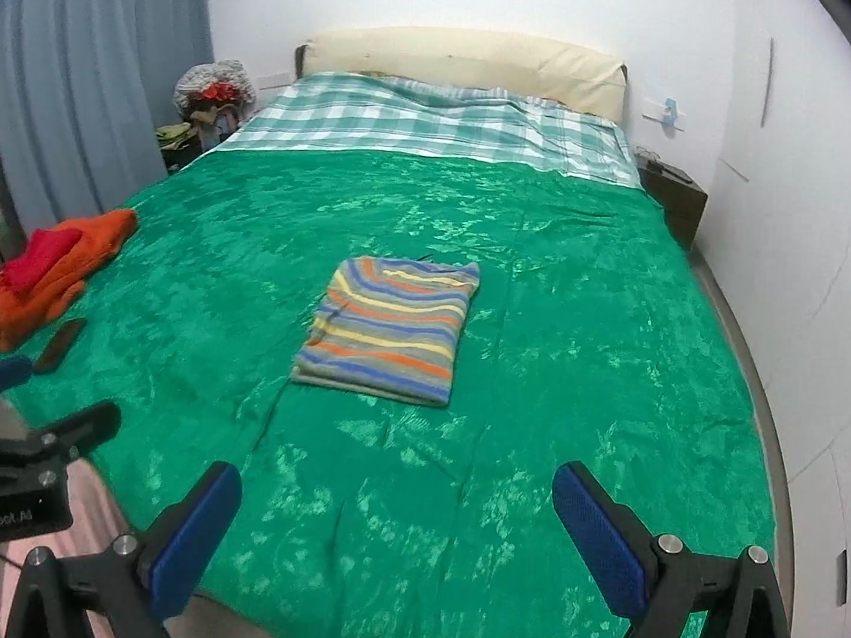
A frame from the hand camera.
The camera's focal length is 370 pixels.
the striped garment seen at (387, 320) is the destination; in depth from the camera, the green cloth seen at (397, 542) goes farther
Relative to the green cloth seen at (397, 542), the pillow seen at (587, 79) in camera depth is farther.
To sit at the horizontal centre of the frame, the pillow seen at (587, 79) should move left.
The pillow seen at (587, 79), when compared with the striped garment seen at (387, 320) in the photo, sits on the right.
